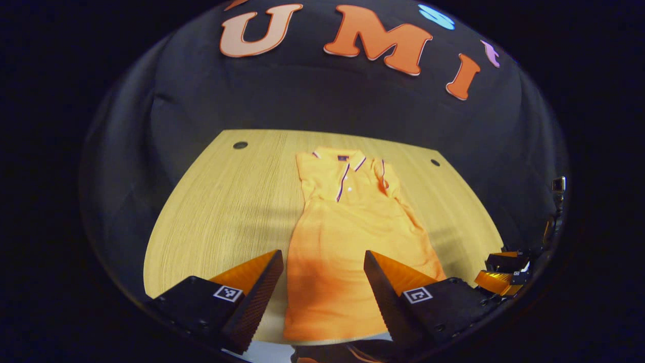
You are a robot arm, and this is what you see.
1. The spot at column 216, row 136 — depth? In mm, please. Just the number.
655
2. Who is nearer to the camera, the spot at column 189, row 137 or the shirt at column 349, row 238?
shirt at column 349, row 238
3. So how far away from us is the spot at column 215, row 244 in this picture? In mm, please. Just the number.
270
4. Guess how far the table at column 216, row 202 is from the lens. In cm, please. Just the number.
35.6
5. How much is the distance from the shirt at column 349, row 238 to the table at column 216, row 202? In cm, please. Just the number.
34.3
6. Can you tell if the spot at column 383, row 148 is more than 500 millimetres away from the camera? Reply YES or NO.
YES
